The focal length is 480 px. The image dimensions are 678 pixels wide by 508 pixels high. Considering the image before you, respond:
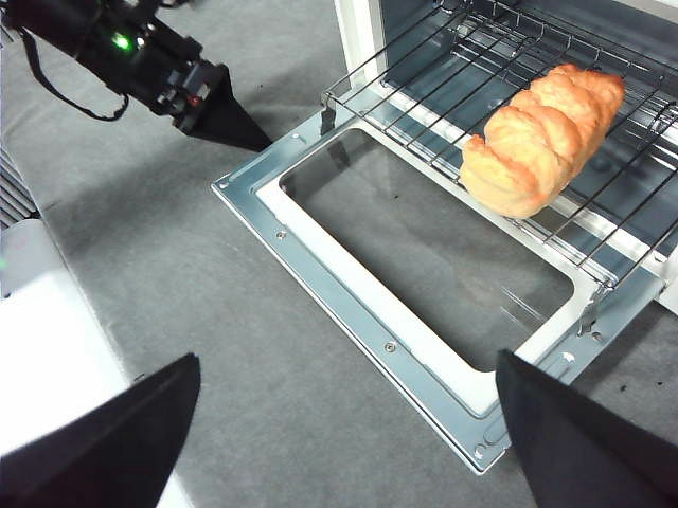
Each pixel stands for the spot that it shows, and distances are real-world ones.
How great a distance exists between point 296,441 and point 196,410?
0.076m

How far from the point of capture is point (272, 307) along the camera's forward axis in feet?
1.209

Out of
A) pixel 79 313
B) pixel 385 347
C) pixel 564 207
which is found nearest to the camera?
pixel 385 347

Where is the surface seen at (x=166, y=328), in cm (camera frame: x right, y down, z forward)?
(-14.0, 5.9, 37.1)

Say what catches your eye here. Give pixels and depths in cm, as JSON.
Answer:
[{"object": "door", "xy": [350, 307], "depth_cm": 31.7}, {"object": "knobbly loaf", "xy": [542, 131], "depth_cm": 26.3}]

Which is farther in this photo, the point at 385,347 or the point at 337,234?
the point at 337,234

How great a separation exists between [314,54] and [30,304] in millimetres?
366

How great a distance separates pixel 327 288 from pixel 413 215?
10.9cm

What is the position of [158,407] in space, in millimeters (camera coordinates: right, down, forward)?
(-39, 32, 99)

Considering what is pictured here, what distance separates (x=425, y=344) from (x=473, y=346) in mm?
50

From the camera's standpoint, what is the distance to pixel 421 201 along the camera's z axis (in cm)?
39.8

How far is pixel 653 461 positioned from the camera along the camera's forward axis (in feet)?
0.237

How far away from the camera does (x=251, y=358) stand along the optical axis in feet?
1.142

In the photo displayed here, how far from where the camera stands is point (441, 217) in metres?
0.386

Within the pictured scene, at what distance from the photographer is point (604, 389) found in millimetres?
302

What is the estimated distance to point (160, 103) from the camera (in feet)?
1.220

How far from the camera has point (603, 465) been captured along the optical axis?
78 mm

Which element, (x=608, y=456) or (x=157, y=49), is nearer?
(x=608, y=456)
